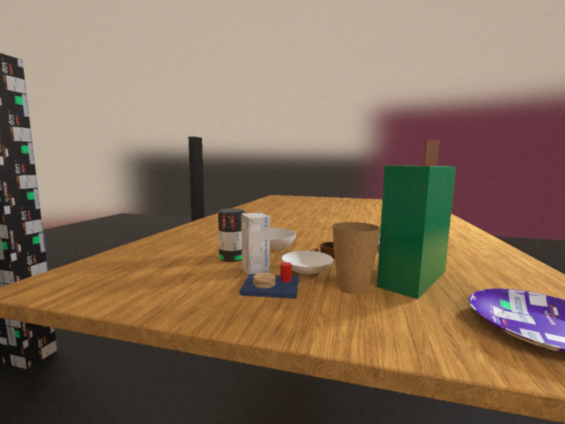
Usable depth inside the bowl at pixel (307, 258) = 2.3 centimeters
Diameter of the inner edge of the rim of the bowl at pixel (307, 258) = 11.0 centimeters
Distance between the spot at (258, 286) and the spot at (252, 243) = 10.2 centimeters
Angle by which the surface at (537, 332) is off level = 0 deg
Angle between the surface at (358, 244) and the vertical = 6 deg
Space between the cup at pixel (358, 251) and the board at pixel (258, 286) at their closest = 7.5 centimeters
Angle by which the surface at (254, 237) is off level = 90 deg
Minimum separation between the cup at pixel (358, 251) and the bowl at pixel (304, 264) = 3.4 centimeters
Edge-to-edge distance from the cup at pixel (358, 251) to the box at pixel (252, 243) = 13.5 centimeters
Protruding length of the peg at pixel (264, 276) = 1.4 centimeters
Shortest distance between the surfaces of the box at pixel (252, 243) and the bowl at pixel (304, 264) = 2.9 centimeters
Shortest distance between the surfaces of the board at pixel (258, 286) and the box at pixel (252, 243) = 0.8 centimeters
